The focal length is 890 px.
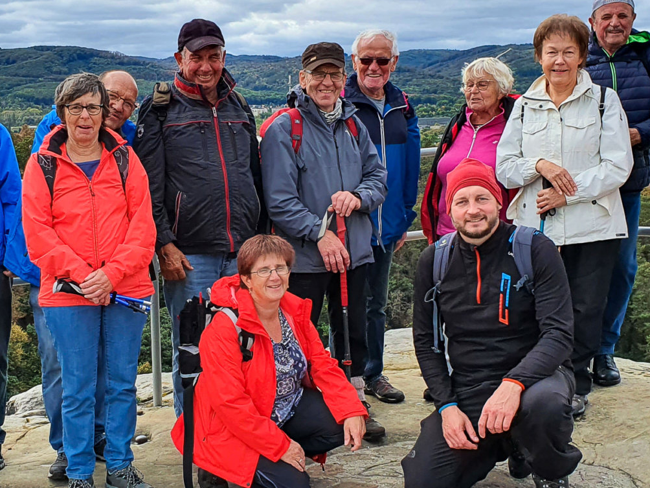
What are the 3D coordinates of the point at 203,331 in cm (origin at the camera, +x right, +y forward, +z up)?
(-57, 416, -41)

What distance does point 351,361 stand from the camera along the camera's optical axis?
17.0 feet

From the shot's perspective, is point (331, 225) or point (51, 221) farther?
point (331, 225)

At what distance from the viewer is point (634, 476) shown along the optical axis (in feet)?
14.5

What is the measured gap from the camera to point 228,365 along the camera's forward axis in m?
4.00

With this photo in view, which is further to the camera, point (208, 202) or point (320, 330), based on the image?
point (320, 330)

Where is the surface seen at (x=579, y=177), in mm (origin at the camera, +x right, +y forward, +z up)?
(1303, 4732, 339)

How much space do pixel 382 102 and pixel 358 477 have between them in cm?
221

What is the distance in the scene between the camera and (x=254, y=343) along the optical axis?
407 centimetres

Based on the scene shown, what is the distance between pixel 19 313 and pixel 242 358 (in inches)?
961

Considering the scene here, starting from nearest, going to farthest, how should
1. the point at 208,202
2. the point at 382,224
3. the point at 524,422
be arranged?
the point at 524,422
the point at 208,202
the point at 382,224

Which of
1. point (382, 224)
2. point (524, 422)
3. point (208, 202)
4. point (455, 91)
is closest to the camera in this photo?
point (524, 422)

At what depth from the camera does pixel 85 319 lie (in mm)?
4057

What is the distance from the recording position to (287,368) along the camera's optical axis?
425 centimetres

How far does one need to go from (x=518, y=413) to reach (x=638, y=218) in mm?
2066

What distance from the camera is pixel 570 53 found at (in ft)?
15.5

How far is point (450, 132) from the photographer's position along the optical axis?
17.6 feet

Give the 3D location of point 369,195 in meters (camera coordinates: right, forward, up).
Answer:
(0.24, 4.91, 0.26)

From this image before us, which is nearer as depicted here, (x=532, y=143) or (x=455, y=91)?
(x=532, y=143)

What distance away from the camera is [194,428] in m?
4.15

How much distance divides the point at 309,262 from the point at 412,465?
128 cm

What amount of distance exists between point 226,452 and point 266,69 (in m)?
8.39

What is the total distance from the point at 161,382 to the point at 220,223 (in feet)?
6.50
